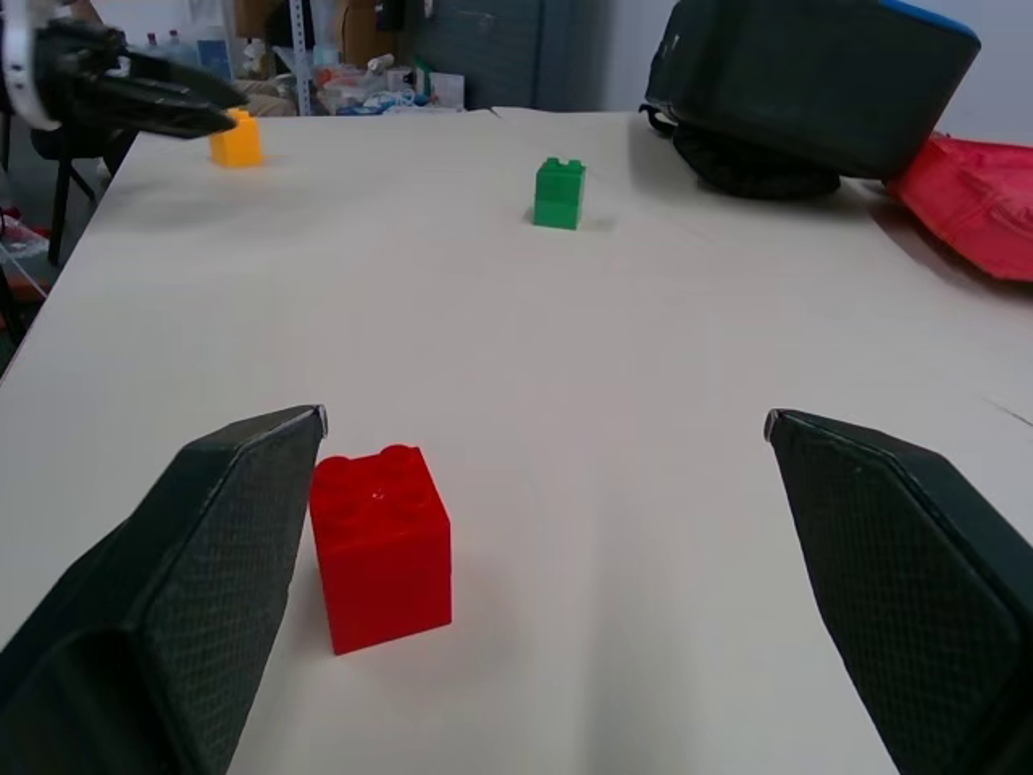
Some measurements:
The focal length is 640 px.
* **the red cube length estimate:** 0.048 m
* **width of the red cube in scene:** 0.030 m
